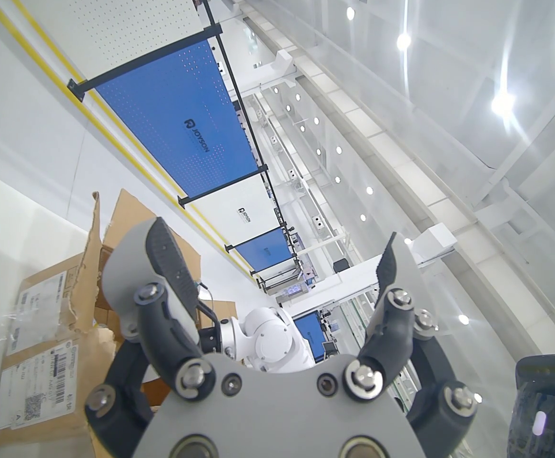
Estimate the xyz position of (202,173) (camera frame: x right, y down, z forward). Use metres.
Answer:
(-0.845, -0.630, 2.549)

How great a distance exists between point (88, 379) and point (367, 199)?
8.815 metres

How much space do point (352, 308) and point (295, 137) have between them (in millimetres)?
6856

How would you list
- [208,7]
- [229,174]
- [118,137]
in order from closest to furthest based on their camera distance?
[208,7] < [118,137] < [229,174]

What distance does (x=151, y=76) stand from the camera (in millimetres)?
1689

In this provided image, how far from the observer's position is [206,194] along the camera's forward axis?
281.4cm

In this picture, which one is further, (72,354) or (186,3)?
(186,3)

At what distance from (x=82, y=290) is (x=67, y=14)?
6.760 feet

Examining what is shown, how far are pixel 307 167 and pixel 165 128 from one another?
24.338ft

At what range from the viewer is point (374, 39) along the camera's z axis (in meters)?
6.305

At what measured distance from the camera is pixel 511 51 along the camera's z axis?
3.549 m

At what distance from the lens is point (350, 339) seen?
7648mm

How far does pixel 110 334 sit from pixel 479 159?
7656 mm

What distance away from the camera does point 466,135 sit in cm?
543.4

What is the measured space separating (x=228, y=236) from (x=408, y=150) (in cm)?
657.3

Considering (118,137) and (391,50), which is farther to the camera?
(391,50)

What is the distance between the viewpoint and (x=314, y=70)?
317.56 inches

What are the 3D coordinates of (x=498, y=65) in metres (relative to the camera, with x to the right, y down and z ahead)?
(4.399, -3.277, 3.925)

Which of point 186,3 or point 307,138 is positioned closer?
point 186,3

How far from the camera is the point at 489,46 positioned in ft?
12.650

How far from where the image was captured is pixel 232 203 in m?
3.083

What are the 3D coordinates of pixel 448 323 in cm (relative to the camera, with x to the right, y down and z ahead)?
(500.6, 279.5, 640.1)

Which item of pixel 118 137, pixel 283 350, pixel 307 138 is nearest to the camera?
pixel 283 350
